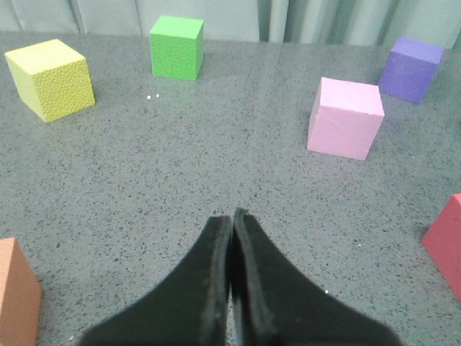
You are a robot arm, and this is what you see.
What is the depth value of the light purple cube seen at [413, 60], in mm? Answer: about 455 mm
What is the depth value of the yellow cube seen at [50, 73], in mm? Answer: about 367 mm
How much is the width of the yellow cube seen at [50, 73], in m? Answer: about 0.085 m
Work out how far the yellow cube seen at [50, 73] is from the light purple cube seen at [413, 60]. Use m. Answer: about 0.430 m
